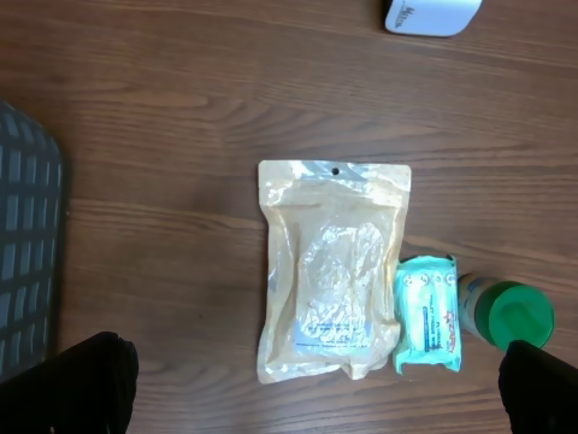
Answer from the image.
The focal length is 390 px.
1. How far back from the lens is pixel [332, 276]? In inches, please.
Around 15.6 in
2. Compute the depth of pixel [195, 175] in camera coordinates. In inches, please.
Around 16.7 in
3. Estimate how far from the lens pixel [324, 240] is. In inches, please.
Around 15.6 in
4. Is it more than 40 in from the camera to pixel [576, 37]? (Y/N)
N
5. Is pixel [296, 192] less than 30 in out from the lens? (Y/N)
Y
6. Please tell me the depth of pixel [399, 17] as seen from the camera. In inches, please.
Around 15.7 in
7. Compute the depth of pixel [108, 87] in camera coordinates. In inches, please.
Around 16.6 in
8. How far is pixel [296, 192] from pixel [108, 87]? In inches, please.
Around 8.9 in
